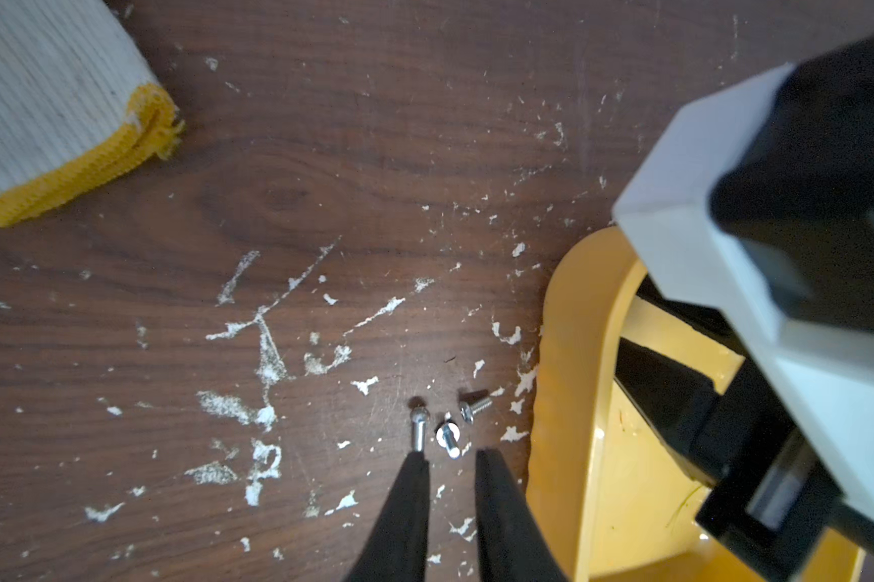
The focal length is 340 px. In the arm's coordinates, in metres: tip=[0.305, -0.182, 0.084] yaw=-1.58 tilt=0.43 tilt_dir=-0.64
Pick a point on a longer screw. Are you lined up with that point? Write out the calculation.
Longer screw: at (418, 414)
Where the gripper would land: (407, 367)
Offset right in the picture: about 0.005 m
Offset up in the picture: about -0.022 m
Picture right, in the arm's axes = (cos(yaw), sin(yaw)) = (cos(-1.58), sin(-1.58)) = (-0.009, -1.000)
Picture up, in the arm's axes = (-sin(yaw), cos(yaw)) = (1.000, -0.009)
Move = offset right * picture right + offset up * picture up = 0.005 * (-0.009, -1.000) + (-0.022) * (1.000, -0.009) = (-0.022, -0.005) m
Goal = tip + move = (0.305, -0.182) + (-0.022, -0.005) = (0.283, -0.187) m
Distance to move = sqrt((-0.022)^2 + (-0.005)^2) = 0.023 m
Lined up (within 0.02 m)? 0.023 >= 0.02, so no
